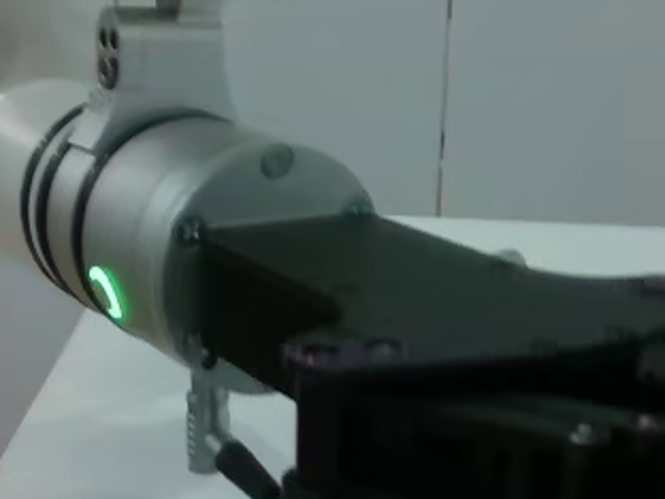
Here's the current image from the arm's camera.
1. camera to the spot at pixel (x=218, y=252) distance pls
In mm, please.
approximately 257 millimeters
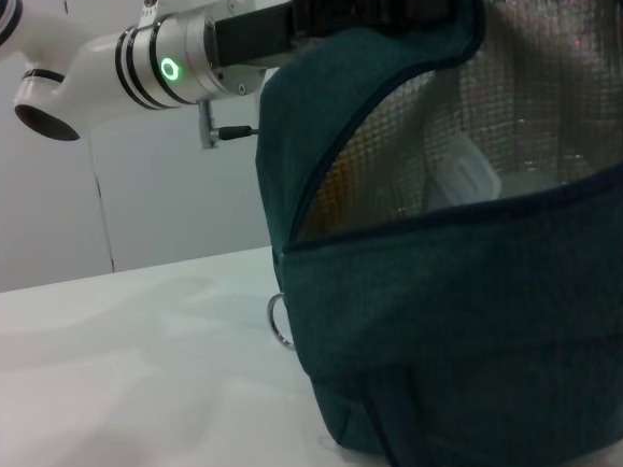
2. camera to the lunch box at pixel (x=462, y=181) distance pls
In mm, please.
approximately 317 millimeters
